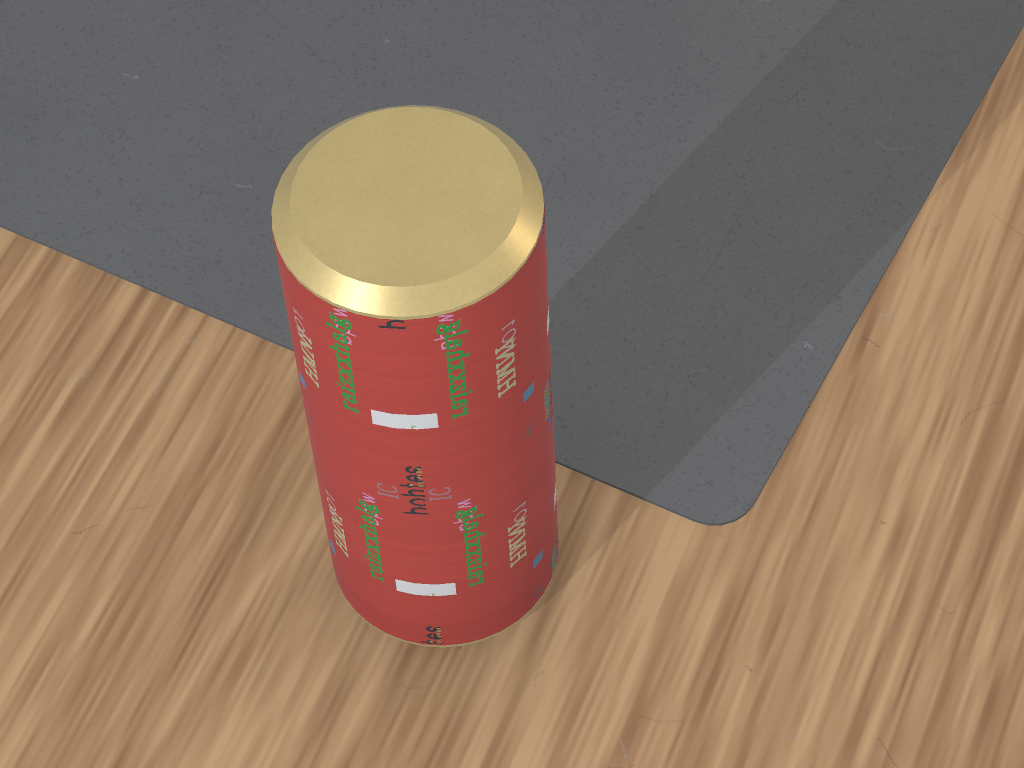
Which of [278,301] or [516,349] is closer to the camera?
[516,349]

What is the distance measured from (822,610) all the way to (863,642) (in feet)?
0.040

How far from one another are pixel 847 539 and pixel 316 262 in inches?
6.88

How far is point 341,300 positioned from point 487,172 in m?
0.039

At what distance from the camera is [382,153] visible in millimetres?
489

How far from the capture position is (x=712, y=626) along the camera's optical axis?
57.9cm

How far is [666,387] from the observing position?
0.617m

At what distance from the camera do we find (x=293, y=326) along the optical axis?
1.638ft

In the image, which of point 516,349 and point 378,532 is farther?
point 378,532

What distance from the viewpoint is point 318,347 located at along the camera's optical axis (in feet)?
1.612

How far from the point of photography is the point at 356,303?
47.2 centimetres

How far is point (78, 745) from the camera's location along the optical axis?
56.7 cm

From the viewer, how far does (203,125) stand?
26.47 inches

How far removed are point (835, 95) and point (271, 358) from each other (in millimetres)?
168

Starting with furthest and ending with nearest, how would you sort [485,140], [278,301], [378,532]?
[278,301] > [378,532] > [485,140]

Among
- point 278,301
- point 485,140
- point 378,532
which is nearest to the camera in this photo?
point 485,140

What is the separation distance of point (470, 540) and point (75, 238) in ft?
0.557

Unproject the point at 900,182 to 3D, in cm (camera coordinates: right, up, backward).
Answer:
(10.1, 5.2, -65.2)

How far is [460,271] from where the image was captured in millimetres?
471

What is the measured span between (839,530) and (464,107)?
163 mm

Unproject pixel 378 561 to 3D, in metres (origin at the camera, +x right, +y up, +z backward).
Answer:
(-0.029, -0.039, -0.548)

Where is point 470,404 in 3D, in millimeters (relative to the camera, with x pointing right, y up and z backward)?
(-8, -4, -498)
